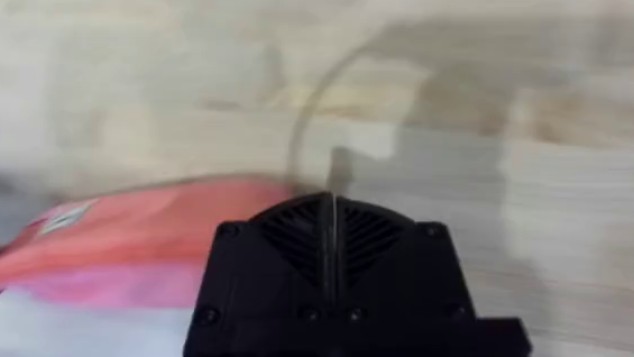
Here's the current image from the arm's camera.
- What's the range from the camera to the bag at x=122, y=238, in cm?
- I'd say 24.0 cm.
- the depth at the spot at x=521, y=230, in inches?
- Depth: 10.9 in.
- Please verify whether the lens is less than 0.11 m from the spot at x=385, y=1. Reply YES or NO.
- NO
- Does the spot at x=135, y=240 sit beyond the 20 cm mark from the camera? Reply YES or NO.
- YES
